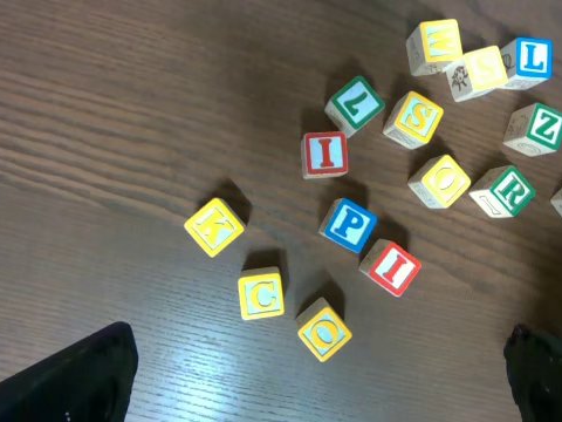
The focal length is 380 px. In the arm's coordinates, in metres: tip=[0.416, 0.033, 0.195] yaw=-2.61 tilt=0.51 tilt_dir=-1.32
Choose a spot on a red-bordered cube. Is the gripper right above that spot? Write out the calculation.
Red-bordered cube: pixel (389, 265)
Going straight down, the gripper lands at: (277, 265)
Error right in the image ≈ 0.079 m
Error up in the image ≈ 0.001 m
Image right, in the arm's axes = (cos(yaw), sin(yaw)) = (cos(-2.61), sin(-2.61)) = (-0.862, -0.507)
Image up, in the arm's axes = (-sin(yaw), cos(yaw)) = (0.507, -0.862)
Move = error right · image right + error up · image up = 0.079 · (-0.862, -0.507) + 0.001 · (0.507, -0.862) = (-0.068, -0.041) m
New position = tip + move = (0.416, 0.033) + (-0.068, -0.041) = (0.348, -0.008) m
Distance to move = √((-0.068)² + (-0.041)²) = 0.079 m
Lined up (within 0.02 m)? 0.079 ≥ 0.02, so no
